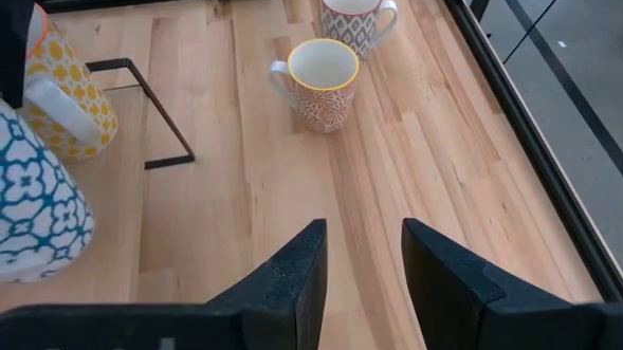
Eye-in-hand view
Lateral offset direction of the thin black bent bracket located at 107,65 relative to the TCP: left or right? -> left
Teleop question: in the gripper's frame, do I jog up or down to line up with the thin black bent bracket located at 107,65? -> up
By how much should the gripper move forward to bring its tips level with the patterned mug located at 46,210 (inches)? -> 3.4
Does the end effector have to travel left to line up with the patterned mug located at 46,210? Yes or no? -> Yes.
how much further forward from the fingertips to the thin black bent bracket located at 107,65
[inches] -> 9.0
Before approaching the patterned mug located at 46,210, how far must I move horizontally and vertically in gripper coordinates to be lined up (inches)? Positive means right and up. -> [-7.2, -1.4]
